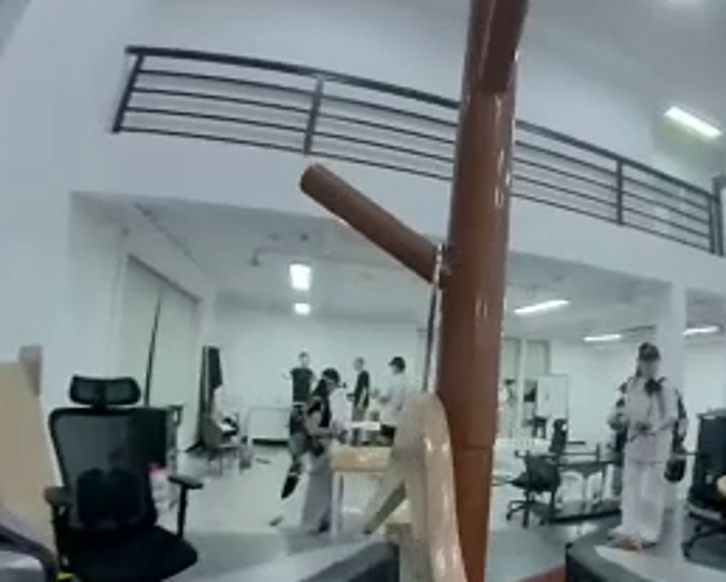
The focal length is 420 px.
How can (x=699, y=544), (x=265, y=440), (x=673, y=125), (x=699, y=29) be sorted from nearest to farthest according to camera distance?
(x=699, y=544), (x=699, y=29), (x=673, y=125), (x=265, y=440)

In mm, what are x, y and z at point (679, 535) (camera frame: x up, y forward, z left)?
(-2296, 2835, -2855)

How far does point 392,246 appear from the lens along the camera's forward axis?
0.21 metres

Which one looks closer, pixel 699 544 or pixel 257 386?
pixel 699 544

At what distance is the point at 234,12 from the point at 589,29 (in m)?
3.83

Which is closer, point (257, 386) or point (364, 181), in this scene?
point (364, 181)

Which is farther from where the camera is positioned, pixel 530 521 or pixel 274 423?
pixel 274 423

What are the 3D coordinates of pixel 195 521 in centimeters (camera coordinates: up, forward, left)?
(-208.8, 366.5, 164.8)

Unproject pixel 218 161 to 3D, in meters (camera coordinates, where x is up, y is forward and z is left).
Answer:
(1.090, 3.619, 1.242)

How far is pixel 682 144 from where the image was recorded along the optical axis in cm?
450.9

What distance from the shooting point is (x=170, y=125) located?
3647 mm

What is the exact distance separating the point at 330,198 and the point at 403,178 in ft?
12.05

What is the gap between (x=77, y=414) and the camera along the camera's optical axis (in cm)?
200.9

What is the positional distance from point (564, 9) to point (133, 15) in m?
4.43

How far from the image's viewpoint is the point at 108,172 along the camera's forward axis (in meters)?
3.48

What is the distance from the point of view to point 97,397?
6.986 ft

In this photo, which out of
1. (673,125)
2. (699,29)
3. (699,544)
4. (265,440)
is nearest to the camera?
(699,544)

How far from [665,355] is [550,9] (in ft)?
13.67

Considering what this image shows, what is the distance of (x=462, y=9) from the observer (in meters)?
4.26

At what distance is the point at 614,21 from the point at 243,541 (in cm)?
647.9

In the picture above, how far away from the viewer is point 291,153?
3.71 m

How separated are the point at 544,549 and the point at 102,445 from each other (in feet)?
10.83

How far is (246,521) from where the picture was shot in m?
3.79
